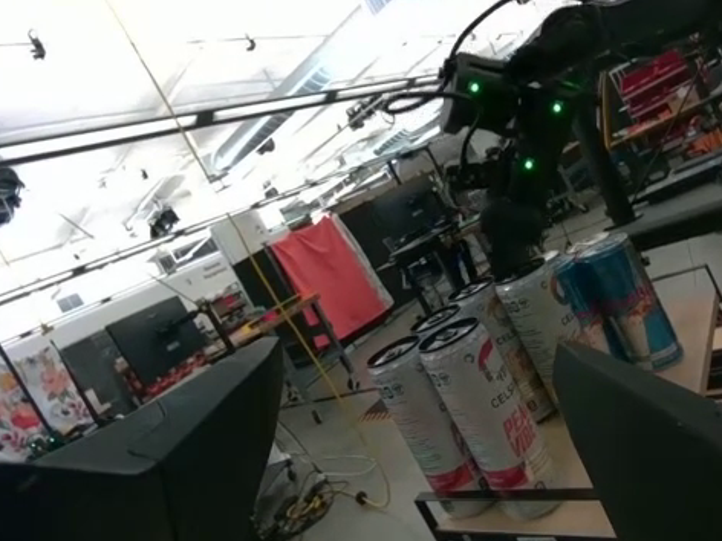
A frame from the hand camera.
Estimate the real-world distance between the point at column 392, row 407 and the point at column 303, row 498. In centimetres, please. Approximately 289.6 centimetres.
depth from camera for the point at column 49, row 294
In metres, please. That's 4.288 metres.
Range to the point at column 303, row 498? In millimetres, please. Maybe 2995 millimetres.
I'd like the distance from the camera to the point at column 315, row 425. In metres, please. I'd estimate 4.208 metres.
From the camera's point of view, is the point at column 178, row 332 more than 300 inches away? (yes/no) no
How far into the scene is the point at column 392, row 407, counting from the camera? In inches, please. Somewhere near 16.6 inches.
